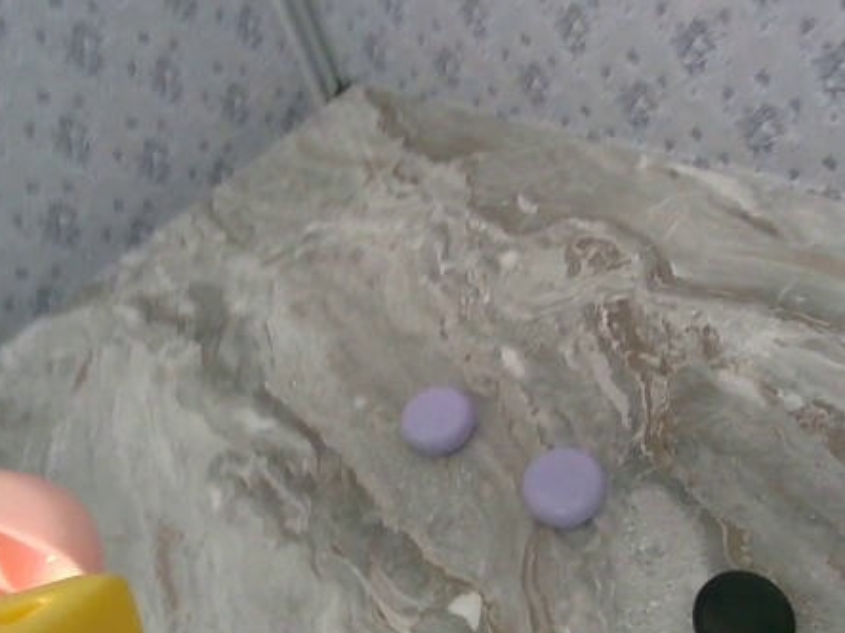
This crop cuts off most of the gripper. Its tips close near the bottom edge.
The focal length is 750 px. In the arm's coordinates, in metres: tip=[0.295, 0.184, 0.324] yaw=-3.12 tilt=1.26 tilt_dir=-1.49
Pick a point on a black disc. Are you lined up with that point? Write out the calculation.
Black disc: at (742, 620)
Going straight down, the gripper lands: below the image
Error right in the image ≈ 0.066 m
Error up in the image ≈ 0.118 m
Image right, in the arm's axes = (cos(yaw), sin(yaw)) = (cos(-3.12), sin(-3.12)) = (-1.000, -0.022)
Image up, in the arm's axes = (-sin(yaw), cos(yaw)) = (0.022, -1.000)
Move = error right × image right + error up × image up = 0.066 × (-1.000, -0.022) + 0.118 × (0.022, -1.000) = (-0.063, -0.119) m
Target = tip + move = (0.295, 0.184) + (-0.063, -0.119) = (0.232, 0.065) m
Distance to move = √((-0.063)² + (-0.119)²) = 0.135 m
Lined up (within 0.02 m)? 0.135 ≥ 0.02, so no
